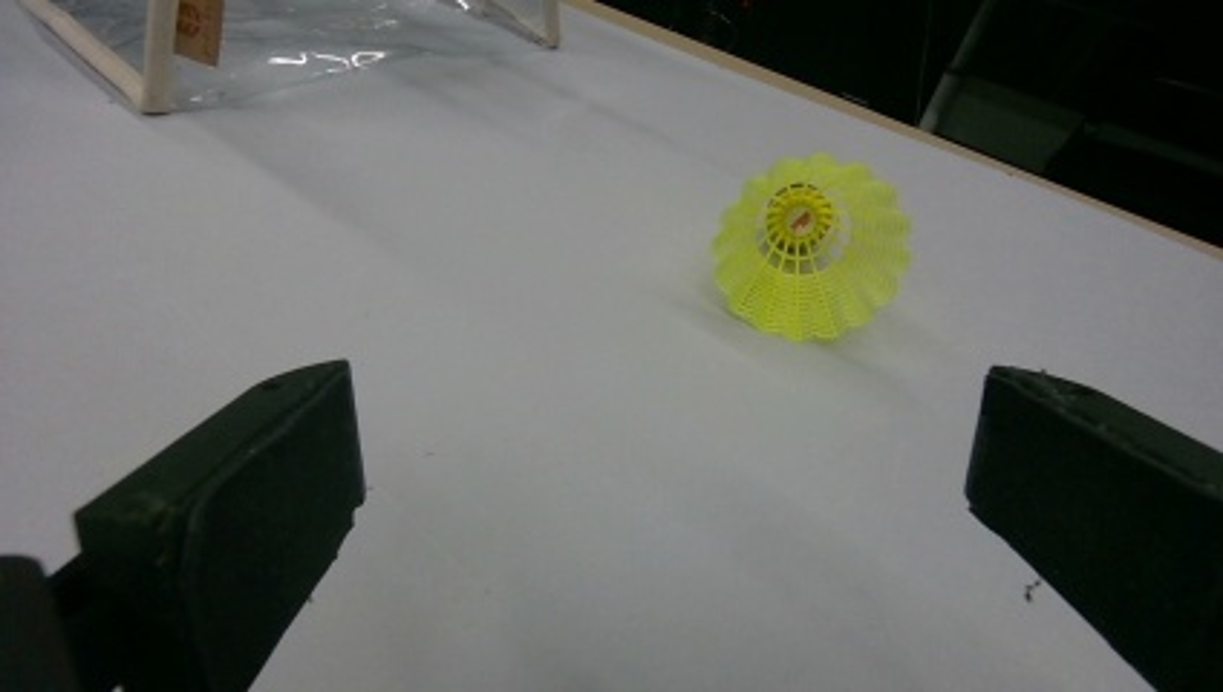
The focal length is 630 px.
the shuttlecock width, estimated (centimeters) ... 6.5
